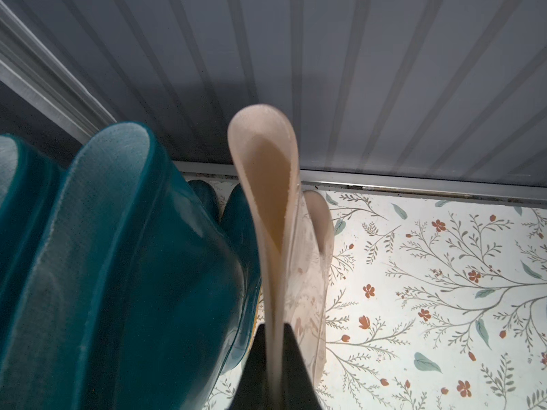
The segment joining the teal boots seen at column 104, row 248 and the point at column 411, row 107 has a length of 323 mm.
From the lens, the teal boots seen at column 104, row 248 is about 98 mm away.
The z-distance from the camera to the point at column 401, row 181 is 384 mm.
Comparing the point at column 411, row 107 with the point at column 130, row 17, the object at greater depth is the point at column 411, row 107.
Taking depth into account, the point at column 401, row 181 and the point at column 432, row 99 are 147 mm apart.
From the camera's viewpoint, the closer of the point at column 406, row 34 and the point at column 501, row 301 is the point at column 406, row 34.
